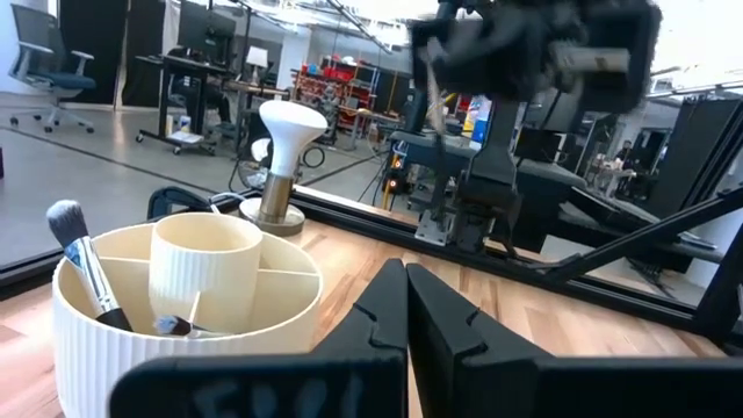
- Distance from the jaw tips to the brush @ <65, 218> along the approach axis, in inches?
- 3.7 inches
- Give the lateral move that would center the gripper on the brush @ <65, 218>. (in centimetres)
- left: 18.1 centimetres
